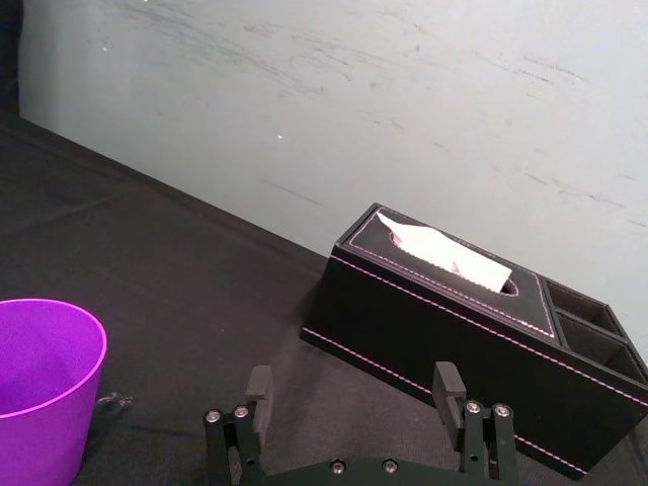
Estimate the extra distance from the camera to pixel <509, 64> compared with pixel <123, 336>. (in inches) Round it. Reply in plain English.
Relative to pixel <123, 336>, pixel <509, 64> is further back by 11 inches.
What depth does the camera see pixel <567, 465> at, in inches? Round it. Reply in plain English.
In camera coordinates, pixel <567, 465> has a depth of 12 inches.
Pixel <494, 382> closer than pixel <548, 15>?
yes
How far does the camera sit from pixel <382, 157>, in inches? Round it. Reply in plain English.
Along the camera's viewing axis, pixel <382, 157> is 27 inches out.
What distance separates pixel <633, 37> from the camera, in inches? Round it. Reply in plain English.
Pixel <633, 37> is at a depth of 20 inches.
